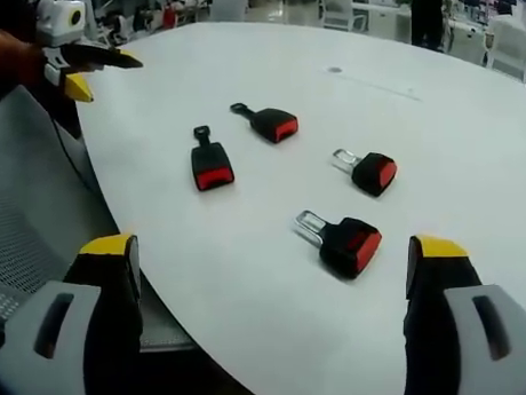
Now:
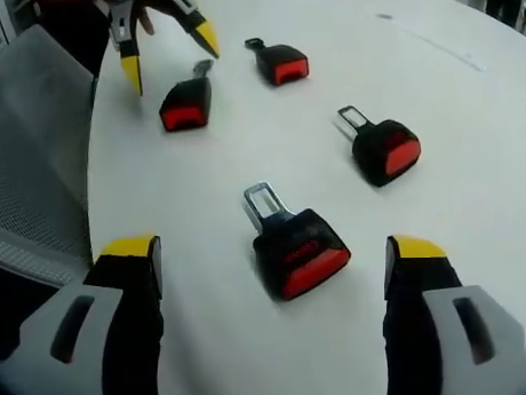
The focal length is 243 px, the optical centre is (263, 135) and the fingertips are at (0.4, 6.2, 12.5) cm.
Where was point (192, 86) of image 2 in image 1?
[209, 150]
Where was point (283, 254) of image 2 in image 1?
[344, 246]
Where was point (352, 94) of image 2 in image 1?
[335, 140]
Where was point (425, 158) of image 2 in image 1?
[399, 173]
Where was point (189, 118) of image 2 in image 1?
[219, 177]
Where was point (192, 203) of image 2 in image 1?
[252, 238]
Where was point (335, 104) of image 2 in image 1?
[327, 149]
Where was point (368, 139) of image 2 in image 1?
[363, 168]
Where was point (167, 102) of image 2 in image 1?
[196, 166]
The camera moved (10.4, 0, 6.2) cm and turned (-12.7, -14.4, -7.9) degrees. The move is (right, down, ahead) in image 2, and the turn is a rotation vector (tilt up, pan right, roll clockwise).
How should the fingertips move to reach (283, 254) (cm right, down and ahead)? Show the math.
Match in image 1: (344, 246)
Lens distortion: too large to triangulate
Estimated depth ~ 13.1 cm
Right of the camera ~ 1.2 cm
Down from the camera ~ 7.0 cm
Offset = (right, down, depth) - fingertips = (1.2, 7.0, 13.1) - (0.4, 6.2, 12.5) = (0.8, 0.8, 0.6) cm
Between the fingers? maybe
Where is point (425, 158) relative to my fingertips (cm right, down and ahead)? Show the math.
Match in image 1: (399, 173)
Lens distortion: noticeable, but triangulation still works here
Corrected for the turn = (399, 173) rotated by (12.7, 14.4, 7.9) degrees = (486, 147)
Parallax in x = 486 - 425 = 61 px
Pixels from centre = 486 - 263 = 223 px
Depth = (focal length * move right - pixels from centre * move ahead) / parallax = (243 * 10.4 - 223 * 6.2) / 61 = (2527.2 - 1382.6) / 61 = 1144.6 / 61 = 18.8 cm
Right of the camera ~ 15.1 cm
Down from the camera ~ 2.1 cm
Offset = (right, down, depth) - fingertips = (15.1, 2.1, 18.8) - (0.4, 6.2, 12.5) = (14.7, -4.1, 6.3) cm
Between the fingers? no
